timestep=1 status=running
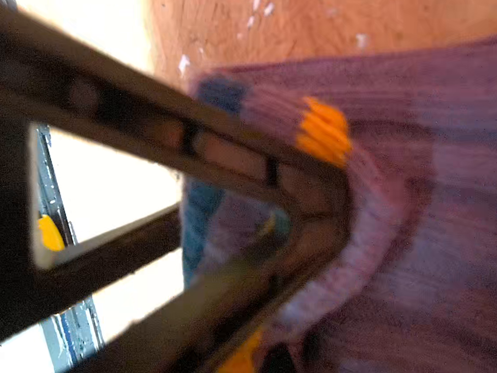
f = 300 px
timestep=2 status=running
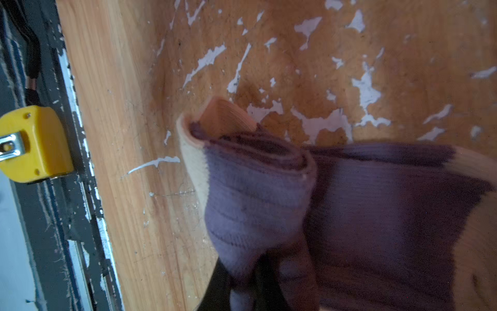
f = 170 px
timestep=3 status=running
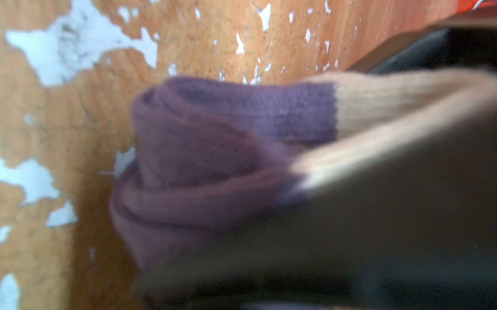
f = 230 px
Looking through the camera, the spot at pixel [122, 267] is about 0.07 m away.
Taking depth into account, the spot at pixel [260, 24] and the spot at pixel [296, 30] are 0.03 m apart.
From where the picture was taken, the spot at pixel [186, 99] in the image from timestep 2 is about 0.12 m away.
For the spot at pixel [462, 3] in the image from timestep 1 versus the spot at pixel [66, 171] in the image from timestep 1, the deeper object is the spot at pixel [66, 171] in the image from timestep 1.
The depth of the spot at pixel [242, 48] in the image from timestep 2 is 0.11 m.
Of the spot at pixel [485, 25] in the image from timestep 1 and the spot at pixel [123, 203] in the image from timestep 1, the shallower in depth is the spot at pixel [485, 25] in the image from timestep 1.
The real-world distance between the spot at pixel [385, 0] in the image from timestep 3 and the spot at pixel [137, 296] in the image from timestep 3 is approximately 0.25 m.
